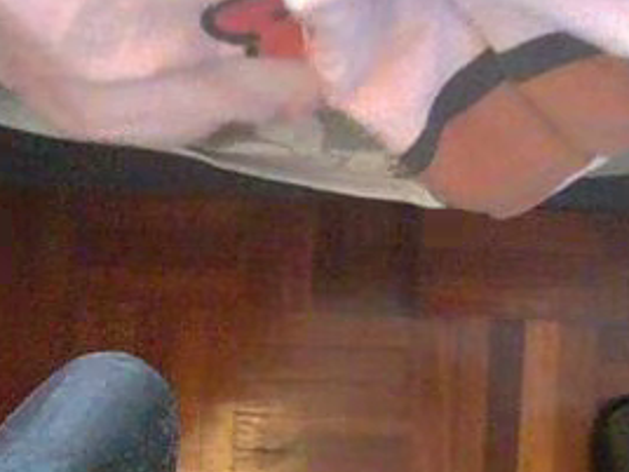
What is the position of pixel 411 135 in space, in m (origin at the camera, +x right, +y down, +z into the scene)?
(0.032, -0.032, 0.315)

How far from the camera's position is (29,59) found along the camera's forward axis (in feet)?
1.02

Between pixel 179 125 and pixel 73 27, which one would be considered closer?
pixel 73 27

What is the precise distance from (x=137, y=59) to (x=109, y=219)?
0.42m

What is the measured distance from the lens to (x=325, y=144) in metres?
0.40

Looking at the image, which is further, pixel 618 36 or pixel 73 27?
pixel 73 27

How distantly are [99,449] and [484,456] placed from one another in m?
0.60

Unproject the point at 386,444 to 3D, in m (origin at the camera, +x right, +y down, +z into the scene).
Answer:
(0.051, 0.150, 0.665)

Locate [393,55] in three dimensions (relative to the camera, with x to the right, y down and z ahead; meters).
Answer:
(0.024, -0.052, 0.284)

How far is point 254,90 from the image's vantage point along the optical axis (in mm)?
327

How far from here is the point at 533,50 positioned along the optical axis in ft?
0.91

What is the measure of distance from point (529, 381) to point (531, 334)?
3.3 centimetres

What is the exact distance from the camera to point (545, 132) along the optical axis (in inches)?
12.16

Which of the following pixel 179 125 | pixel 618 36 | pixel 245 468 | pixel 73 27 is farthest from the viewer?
pixel 245 468

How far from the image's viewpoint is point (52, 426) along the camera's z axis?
0.269 ft

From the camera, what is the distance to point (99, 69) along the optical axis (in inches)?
12.03

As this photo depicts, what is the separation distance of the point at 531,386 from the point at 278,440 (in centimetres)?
18.7

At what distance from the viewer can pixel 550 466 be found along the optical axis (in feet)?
2.11

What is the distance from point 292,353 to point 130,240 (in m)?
0.15

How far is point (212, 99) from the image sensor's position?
12.93 inches

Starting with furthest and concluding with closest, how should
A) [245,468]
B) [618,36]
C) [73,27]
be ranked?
[245,468] > [73,27] > [618,36]

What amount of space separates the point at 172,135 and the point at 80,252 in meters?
0.40
